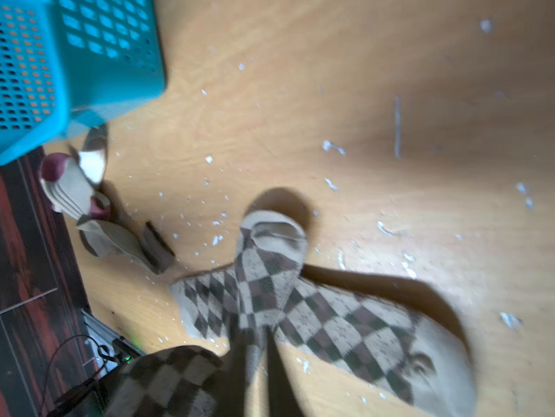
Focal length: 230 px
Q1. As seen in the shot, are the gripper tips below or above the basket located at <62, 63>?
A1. below

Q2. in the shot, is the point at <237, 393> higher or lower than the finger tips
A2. lower

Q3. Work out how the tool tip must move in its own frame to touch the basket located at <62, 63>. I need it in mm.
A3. left: 116 millimetres, then up: 98 millimetres, then forward: 101 millimetres

